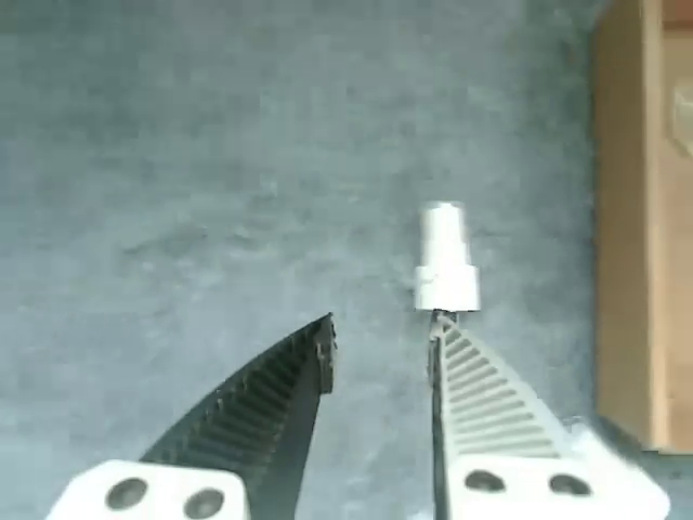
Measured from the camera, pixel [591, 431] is 19.4 cm away.
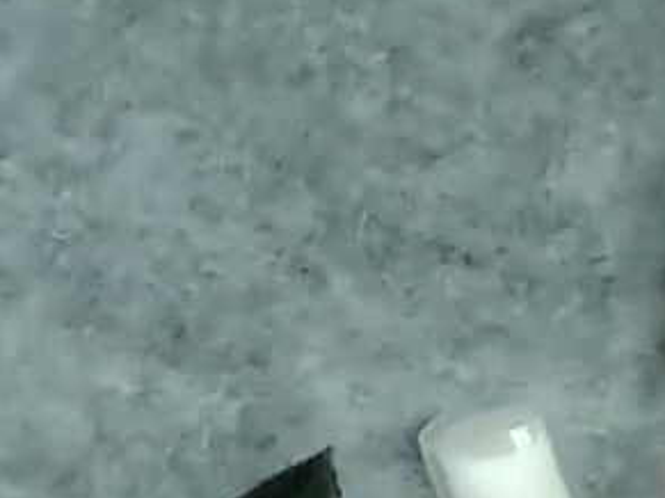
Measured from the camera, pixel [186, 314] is 13.4 cm away.
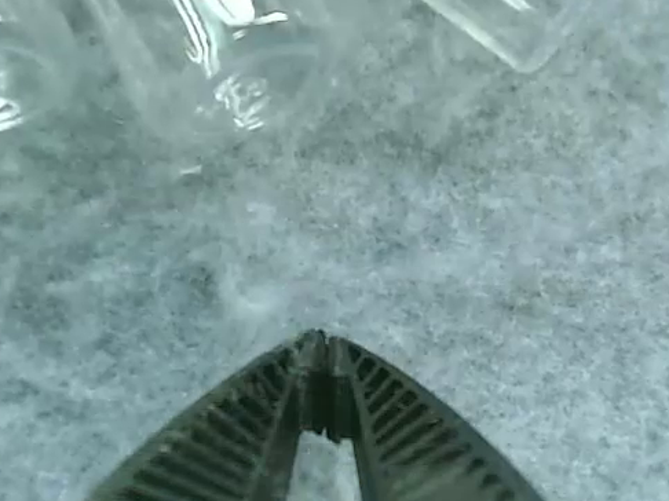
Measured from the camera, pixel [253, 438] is 9.9 cm away.
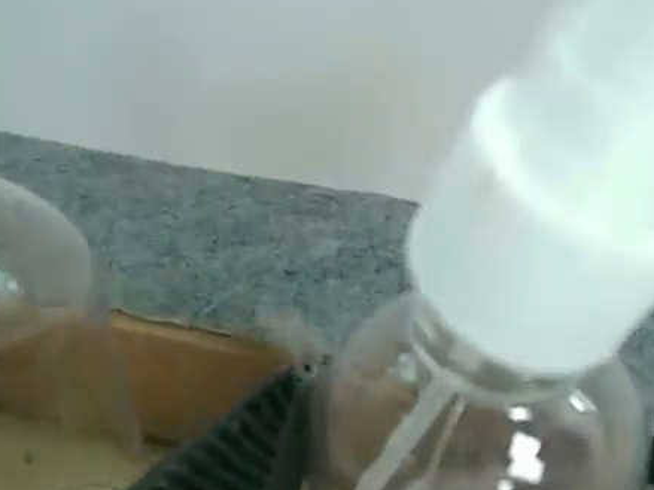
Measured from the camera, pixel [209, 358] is 15.2 cm away.
